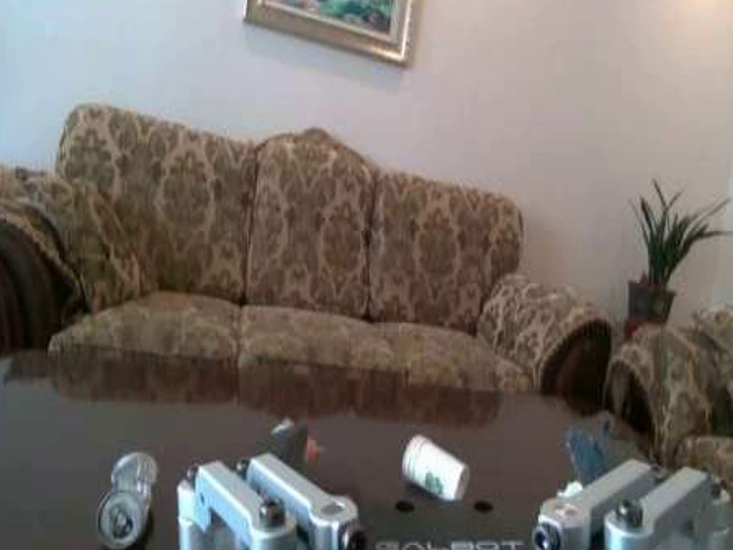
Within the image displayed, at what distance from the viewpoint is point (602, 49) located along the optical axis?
2944 millimetres

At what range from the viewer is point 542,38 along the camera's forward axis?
286.2 centimetres

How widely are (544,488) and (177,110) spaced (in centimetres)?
213.0

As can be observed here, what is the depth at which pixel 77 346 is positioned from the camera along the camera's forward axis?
1628mm

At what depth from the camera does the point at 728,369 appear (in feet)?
5.811

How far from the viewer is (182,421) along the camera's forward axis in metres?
1.074

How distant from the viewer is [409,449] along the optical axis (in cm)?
97.9

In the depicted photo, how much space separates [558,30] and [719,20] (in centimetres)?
112.5

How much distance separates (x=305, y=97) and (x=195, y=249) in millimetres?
805

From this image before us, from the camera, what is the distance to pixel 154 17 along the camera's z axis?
2.467 metres

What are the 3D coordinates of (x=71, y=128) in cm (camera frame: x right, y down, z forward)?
(-116.8, -43.9, 219.0)

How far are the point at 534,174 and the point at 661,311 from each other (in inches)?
35.65

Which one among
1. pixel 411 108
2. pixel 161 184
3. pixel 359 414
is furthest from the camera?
pixel 411 108

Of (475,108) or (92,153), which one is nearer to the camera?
(92,153)

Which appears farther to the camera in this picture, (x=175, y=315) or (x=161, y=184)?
(x=161, y=184)

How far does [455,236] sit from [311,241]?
26.87 inches

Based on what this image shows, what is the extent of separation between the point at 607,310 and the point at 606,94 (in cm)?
94.9

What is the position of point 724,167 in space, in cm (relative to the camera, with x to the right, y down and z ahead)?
(228.4, -51.4, 320.5)

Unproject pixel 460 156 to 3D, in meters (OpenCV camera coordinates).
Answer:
(0.516, -0.484, 2.842)

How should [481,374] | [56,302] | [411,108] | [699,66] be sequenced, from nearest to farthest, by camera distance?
[56,302]
[481,374]
[411,108]
[699,66]

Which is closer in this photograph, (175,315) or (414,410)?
(414,410)

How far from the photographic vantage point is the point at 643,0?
9.732 ft

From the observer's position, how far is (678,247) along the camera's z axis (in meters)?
2.834
